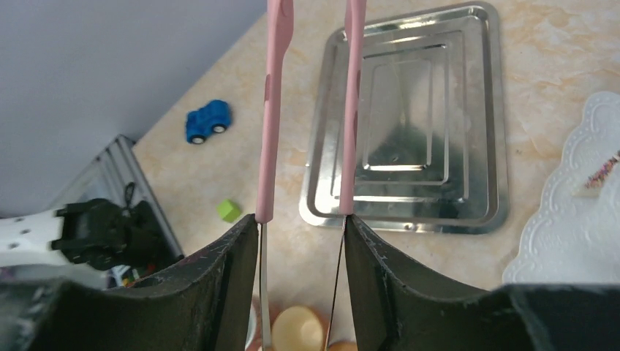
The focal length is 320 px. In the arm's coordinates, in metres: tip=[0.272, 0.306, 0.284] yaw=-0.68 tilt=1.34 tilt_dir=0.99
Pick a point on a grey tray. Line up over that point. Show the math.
Grey tray: at (431, 182)
Where the gripper would land: (388, 286)
Gap right in the picture: about 0.068 m
Gap up in the picture: about 0.122 m
Picture right, in the arm's axes = (cos(yaw), sin(yaw)) = (cos(-0.68), sin(-0.68)) = (0.778, -0.629)
Picture up, in the arm's axes = (-sin(yaw), cos(yaw)) = (0.629, 0.778)
Move = gap right * picture right + gap up * picture up = 0.068 * (0.778, -0.629) + 0.122 * (0.629, 0.778) = (0.130, 0.052) m
Target = tip + move = (0.272, 0.306) + (0.130, 0.052) = (0.402, 0.358) m
Length of the move = sqrt(0.130^2 + 0.052^2) = 0.140 m
Lined up to begin with (within 0.02 m)? 0.140 >= 0.02, so no
